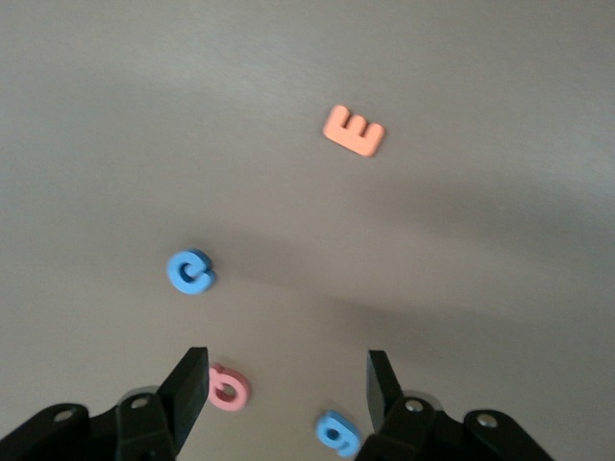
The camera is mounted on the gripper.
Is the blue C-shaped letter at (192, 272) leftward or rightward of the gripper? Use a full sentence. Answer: Relative to the gripper, the blue C-shaped letter at (192, 272) is on the left.
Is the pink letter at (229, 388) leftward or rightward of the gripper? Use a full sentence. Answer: Relative to the gripper, the pink letter at (229, 388) is on the left.
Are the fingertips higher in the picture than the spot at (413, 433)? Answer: Yes.
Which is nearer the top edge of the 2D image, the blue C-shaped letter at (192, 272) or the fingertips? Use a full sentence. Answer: The blue C-shaped letter at (192, 272) is closer to the top edge than the fingertips.
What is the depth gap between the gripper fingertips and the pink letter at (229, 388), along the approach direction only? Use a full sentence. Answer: In the gripper's forward direction, the gap from the tips to the pink letter at (229, 388) measures 12.0 centimetres.
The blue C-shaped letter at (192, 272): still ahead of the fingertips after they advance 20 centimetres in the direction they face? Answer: no
